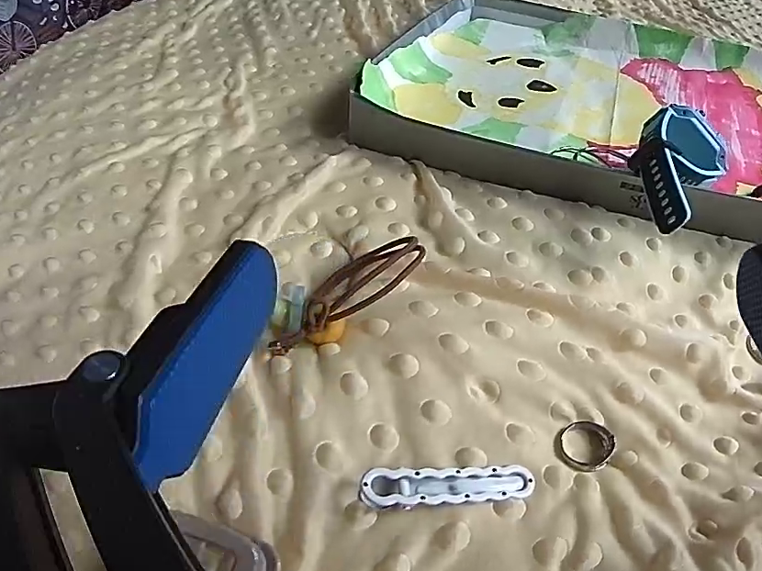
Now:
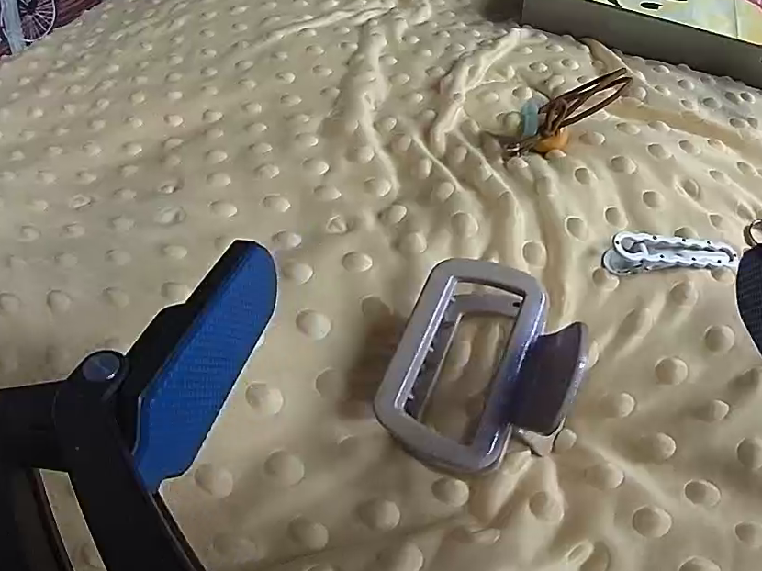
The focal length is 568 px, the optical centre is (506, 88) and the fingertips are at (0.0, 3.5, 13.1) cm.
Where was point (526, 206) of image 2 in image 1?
[276, 425]
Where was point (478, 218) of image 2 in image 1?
[224, 439]
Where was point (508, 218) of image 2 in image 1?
[253, 441]
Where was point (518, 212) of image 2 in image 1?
[265, 433]
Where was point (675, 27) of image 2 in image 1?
[514, 152]
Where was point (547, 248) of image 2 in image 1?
[294, 478]
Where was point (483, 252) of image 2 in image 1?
[224, 481]
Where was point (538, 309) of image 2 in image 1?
[257, 570]
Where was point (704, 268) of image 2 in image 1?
[483, 503]
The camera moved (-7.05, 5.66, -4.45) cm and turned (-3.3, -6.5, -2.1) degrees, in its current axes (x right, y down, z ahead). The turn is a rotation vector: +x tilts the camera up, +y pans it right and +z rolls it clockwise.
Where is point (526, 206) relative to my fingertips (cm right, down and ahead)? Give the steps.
Match in image 1: (276, 425)
Lens distortion: too large to triangulate
Depth by eye ~ 21.4 cm
Right of the camera = (x - centre x) * depth / focal length = (526 - 506) * 21.4 / 568 = 0.8 cm
Down from the camera = (y - centre y) * depth / focal length = (206 - 88) * 21.4 / 568 = 4.4 cm
Offset = (right, down, depth) - fingertips = (0.8, 4.4, 21.4) - (0.0, 3.5, 13.1) = (0.8, 0.9, 8.3) cm
Would the fingertips close on that exact spot? no
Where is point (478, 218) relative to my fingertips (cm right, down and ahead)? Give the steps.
Match in image 1: (224, 439)
Lens distortion: too large to triangulate
Depth by eye ~ 20.7 cm
Right of the camera = (x - centre x) * depth / focal length = (478 - 506) * 20.7 / 568 = -1.0 cm
Down from the camera = (y - centre y) * depth / focal length = (218 - 88) * 20.7 / 568 = 4.7 cm
Offset = (right, down, depth) - fingertips = (-1.0, 4.7, 20.7) - (0.0, 3.5, 13.1) = (-1.0, 1.2, 7.6) cm
Would the fingertips close on that exact spot? no
